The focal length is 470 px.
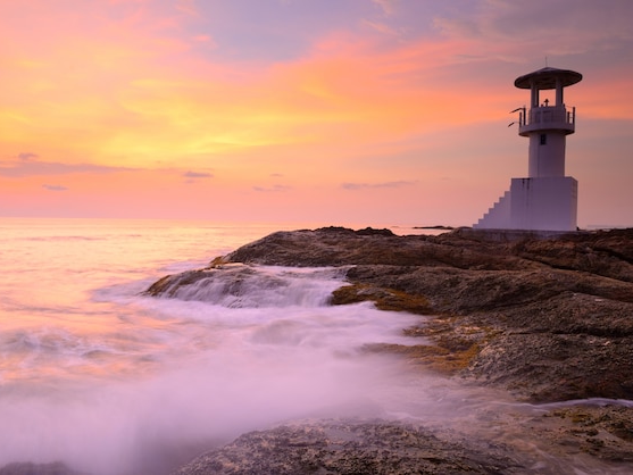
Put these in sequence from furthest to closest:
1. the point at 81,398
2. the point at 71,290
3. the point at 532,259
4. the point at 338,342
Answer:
the point at 71,290 > the point at 532,259 > the point at 338,342 > the point at 81,398

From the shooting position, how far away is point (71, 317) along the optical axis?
10828mm

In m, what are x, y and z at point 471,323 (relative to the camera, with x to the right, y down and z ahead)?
(2.44, 1.36, 7.50)

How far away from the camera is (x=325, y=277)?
37.2ft

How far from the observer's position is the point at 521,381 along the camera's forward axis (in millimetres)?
4834

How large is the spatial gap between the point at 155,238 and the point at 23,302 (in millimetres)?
48950

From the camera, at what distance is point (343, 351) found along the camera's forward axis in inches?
277

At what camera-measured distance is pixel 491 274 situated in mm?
9145

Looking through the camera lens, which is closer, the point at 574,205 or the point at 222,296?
the point at 222,296

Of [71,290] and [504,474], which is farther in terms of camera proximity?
[71,290]

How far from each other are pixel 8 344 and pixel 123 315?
3.07 m

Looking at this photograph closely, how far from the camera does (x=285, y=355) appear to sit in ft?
23.8

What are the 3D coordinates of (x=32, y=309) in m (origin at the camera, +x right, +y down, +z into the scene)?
(-7.11, 1.81, 11.85)

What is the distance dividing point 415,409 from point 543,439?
1211mm

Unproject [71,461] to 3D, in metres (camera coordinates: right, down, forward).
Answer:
(-2.18, 1.99, 4.20)

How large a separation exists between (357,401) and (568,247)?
433 inches

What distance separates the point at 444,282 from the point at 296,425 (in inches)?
243

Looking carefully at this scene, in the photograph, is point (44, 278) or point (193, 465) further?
point (44, 278)

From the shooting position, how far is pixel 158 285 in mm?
13338

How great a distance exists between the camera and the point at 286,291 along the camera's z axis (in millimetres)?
10593

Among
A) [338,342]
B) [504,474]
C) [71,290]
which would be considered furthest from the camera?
[71,290]

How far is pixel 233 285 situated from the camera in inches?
446

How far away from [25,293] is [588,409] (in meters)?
15.6
